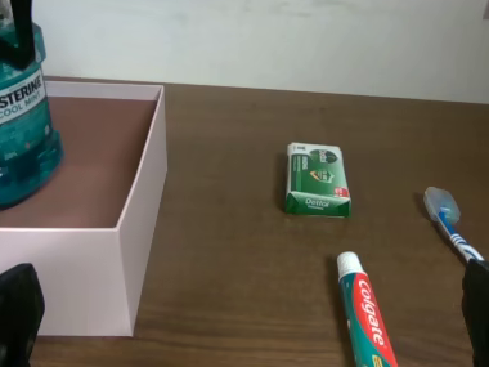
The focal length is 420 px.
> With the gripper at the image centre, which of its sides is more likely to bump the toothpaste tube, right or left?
Right
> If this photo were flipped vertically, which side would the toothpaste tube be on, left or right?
Right
